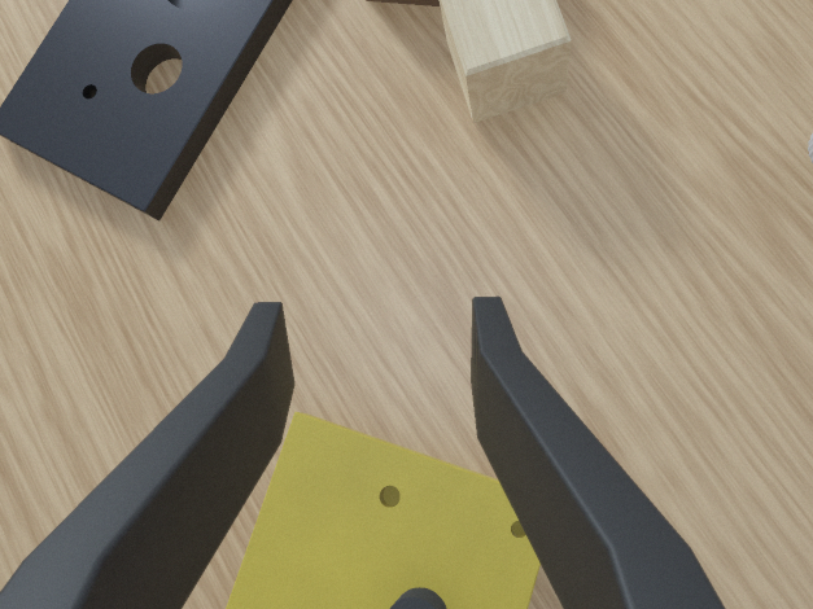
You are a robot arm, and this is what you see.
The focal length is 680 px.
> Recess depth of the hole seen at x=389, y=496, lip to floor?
0.007 m
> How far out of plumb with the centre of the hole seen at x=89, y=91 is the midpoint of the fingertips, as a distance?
0.193 m
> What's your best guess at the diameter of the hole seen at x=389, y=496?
0.007 m
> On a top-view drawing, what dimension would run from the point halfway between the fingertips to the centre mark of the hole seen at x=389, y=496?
0.042 m
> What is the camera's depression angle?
74 degrees
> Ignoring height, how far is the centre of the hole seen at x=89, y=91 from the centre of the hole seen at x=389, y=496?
0.210 m
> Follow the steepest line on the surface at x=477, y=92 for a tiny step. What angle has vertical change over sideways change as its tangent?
90 degrees
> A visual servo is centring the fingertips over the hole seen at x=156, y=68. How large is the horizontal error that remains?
0.177 m
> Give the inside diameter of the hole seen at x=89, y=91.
0.007 m
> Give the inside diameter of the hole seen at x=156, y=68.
0.023 m
